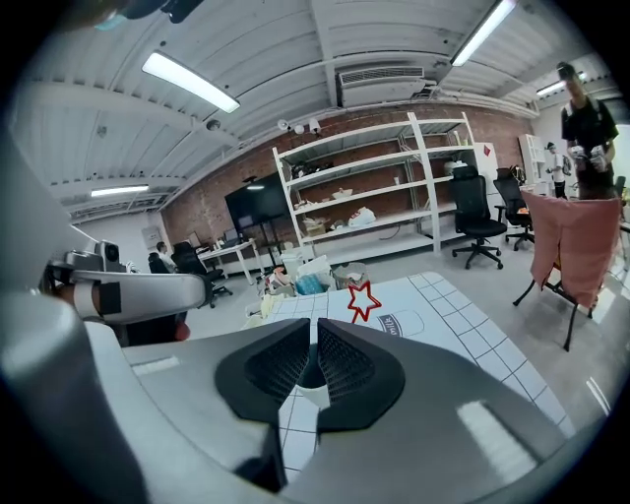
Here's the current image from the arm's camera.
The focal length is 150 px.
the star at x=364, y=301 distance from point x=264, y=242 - 2.76 m
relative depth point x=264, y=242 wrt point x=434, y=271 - 1.47 m
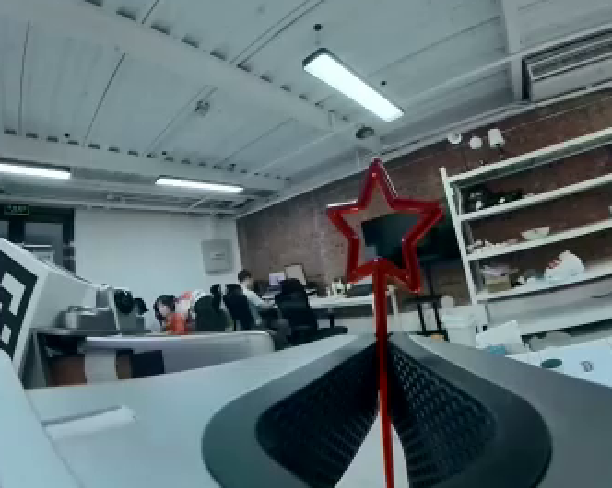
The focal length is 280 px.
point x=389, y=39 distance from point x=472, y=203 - 1.75 m
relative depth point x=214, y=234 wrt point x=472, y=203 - 3.50 m
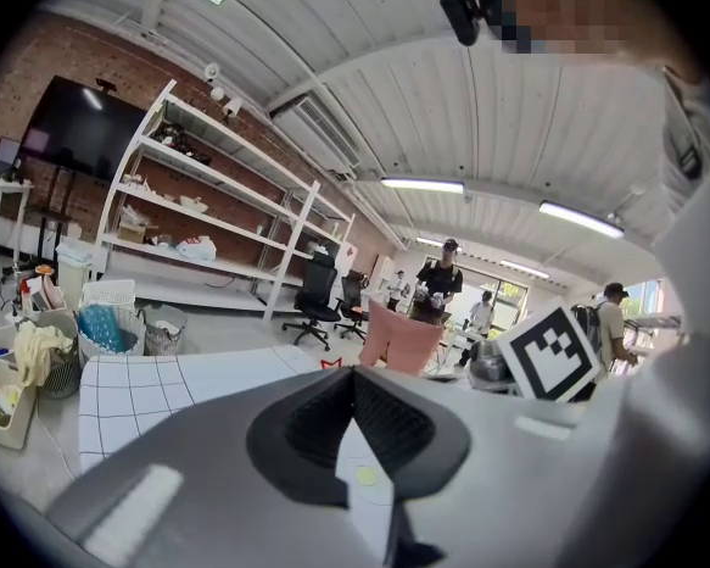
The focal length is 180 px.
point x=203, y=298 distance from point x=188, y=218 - 0.97 m
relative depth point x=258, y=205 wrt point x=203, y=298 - 0.44 m
